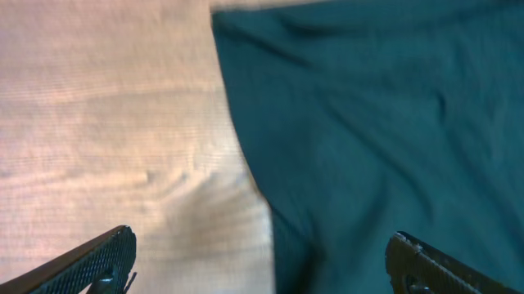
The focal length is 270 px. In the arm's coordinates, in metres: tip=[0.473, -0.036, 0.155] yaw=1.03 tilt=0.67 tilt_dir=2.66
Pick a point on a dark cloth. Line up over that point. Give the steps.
Dark cloth: at (375, 84)
Where the gripper would land: (269, 219)
Gap right in the picture ≈ 0.108 m
Gap up in the picture ≈ 0.135 m
Picture right, in the arm's axes = (cos(yaw), sin(yaw)) = (cos(1.03), sin(1.03)) = (0.515, 0.857)
Picture up, in the arm's axes = (-sin(yaw), cos(yaw)) = (-0.857, 0.515)
Move = gap right × picture right + gap up × picture up = 0.108 × (0.515, 0.857) + 0.135 × (-0.857, 0.515) = (-0.060, 0.162) m
Goal = tip + move = (0.473, -0.036) + (-0.060, 0.162) = (0.413, 0.126) m
Distance to move = √((-0.060)² + 0.162²) = 0.173 m
Already lined up (within 0.02 m)? 0.173 ≥ 0.02, so no
